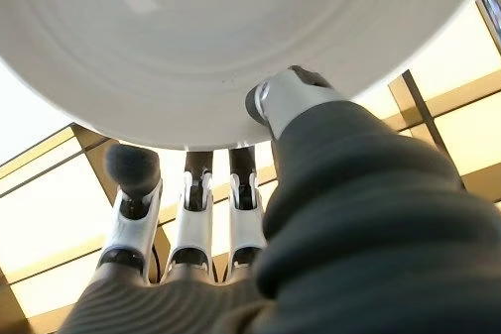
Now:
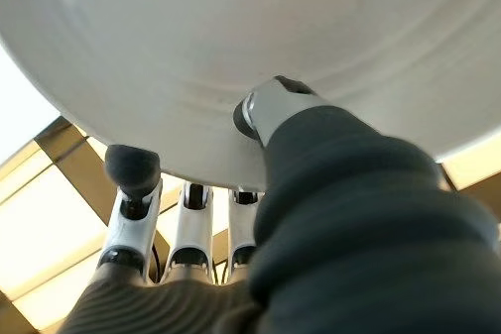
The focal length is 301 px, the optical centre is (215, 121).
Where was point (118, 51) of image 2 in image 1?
[207, 25]
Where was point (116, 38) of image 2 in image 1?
[207, 13]
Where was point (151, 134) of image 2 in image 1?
[227, 102]
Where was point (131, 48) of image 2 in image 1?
[218, 24]
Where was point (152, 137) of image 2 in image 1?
[227, 105]
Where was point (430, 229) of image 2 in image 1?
on the gripper
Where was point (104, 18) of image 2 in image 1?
out of view
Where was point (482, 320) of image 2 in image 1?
on the gripper
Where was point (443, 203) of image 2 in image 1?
on the gripper
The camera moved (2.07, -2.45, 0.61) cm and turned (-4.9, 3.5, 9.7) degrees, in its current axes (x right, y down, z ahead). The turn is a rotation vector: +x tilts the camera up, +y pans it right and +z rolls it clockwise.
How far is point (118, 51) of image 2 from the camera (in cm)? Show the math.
Same point in image 1: (207, 25)
Lens distortion: small
Corrected for the turn = (207, 25) rotated by (4.9, -3.5, -9.7) degrees = (169, 0)
Shift in x = 169 - 118 = 51 px
Pixels from centre = 169 - 215 = -46 px
Depth = (focal length · move right - pixels from centre · move ahead) / shift = (301 · 2.07 - (-46) · 0.61) / 51 = (623.07 - (-28.06)) / 51 = 651.13 / 51 = 12.8 cm
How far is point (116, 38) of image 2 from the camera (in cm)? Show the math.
Same point in image 1: (207, 13)
Lens distortion: small
Corrected for the turn = (207, 13) rotated by (4.9, -3.5, -9.7) degrees = (167, -13)
Shift in x = 167 - 116 = 51 px
Pixels from centre = 167 - 215 = -48 px
Depth = (focal length · move right - pixels from centre · move ahead) / shift = (301 · 2.07 - (-48) · 0.61) / 51 = (623.07 - (-29.28)) / 51 = 652.35 / 51 = 12.8 cm
